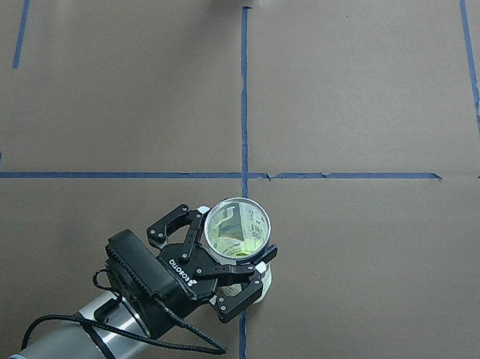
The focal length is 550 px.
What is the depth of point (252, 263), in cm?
62.7
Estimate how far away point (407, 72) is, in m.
0.975
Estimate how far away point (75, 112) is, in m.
0.935
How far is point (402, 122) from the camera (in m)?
0.936
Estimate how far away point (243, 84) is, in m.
0.962
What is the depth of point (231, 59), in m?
0.978
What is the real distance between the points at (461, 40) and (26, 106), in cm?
77.2
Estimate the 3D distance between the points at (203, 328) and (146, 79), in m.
0.455
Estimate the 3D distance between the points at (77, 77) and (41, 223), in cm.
27.9
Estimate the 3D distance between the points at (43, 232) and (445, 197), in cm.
63.9
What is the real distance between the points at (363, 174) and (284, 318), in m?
0.272
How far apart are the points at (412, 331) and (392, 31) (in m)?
0.547
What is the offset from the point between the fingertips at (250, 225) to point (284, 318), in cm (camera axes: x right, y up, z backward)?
4.9, -13.3, -15.3
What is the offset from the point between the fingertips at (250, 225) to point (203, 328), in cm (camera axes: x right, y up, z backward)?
-7.0, -14.7, -14.9
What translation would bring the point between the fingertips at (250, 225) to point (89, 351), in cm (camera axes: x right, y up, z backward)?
-15.7, -12.7, 12.0
